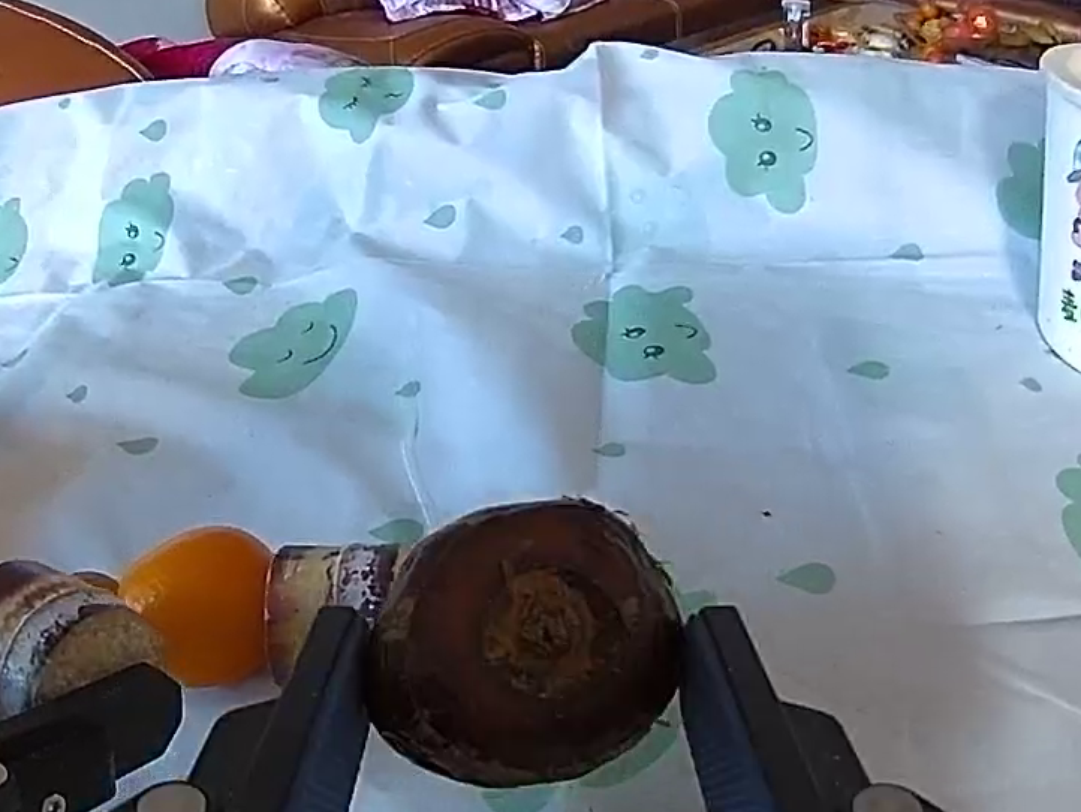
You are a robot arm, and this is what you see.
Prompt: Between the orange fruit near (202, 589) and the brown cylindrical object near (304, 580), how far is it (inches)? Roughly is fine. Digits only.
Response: 1

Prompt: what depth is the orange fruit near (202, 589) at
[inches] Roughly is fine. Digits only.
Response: 7

